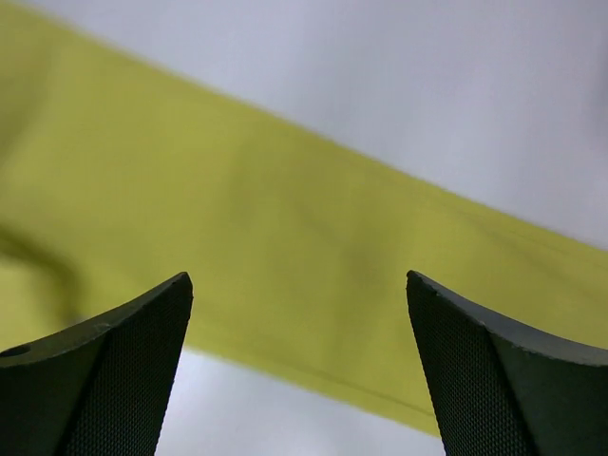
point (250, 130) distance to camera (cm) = 34.5
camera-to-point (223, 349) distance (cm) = 31.4
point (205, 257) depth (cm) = 32.6
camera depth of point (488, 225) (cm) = 32.1
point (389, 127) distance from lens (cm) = 34.0
